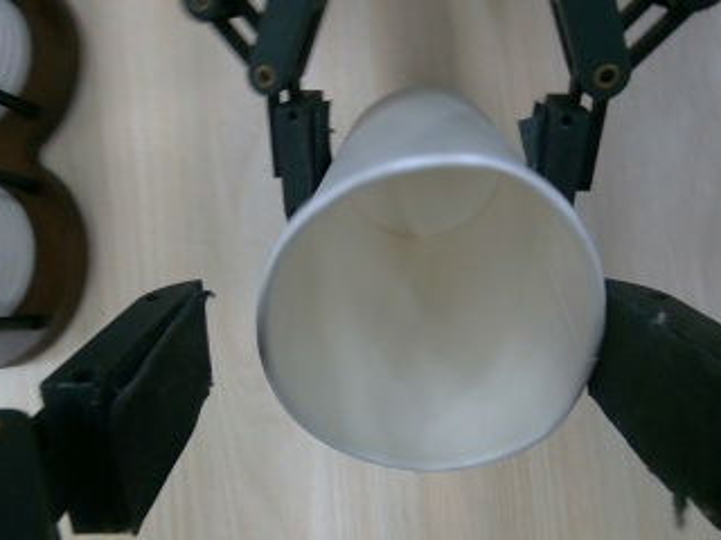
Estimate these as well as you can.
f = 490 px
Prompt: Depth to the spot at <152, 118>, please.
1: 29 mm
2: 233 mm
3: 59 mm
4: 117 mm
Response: 2

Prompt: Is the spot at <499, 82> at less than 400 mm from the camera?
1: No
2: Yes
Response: 2

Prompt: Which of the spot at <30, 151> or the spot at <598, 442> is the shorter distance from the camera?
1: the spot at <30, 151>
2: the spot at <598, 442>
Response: 2

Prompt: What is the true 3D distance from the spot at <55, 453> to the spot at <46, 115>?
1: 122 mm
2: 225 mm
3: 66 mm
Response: 2

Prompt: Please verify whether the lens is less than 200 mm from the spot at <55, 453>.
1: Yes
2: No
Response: 1

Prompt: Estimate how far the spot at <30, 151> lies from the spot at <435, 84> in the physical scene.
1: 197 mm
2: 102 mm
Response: 1

